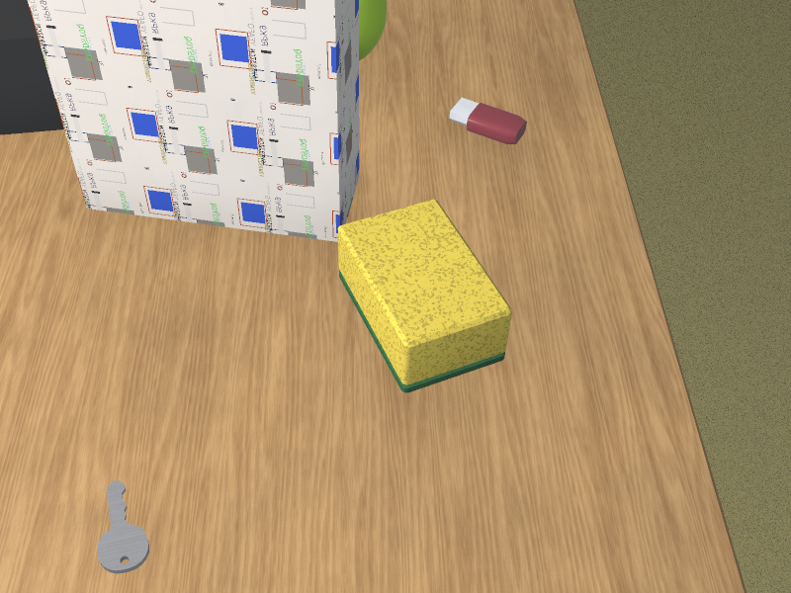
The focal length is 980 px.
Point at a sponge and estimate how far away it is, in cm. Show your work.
Location: (422, 295)
Edges: (382, 214), (468, 371)
Size in the image = sqrt((468 - 382)**2 + (371 - 214)**2) = 179 px
Physical size ~ 9.9 cm
Depth = focal length * physical size / size in the image = 980 * 9.9 / 179 = 54.2 cm
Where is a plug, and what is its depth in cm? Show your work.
Location: (488, 121)
Edges: (452, 109), (523, 133)
Size in the image = sqrt((523 - 452)**2 + (133 - 109)**2) = 75 px
Physical size ~ 5.1 cm
Depth = focal length * physical size / size in the image = 980 * 5.1 / 75 = 66.6 cm
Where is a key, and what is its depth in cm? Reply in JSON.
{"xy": [121, 537], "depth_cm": 44.8}
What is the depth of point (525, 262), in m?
0.577
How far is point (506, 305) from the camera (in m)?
0.498
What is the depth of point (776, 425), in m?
1.594
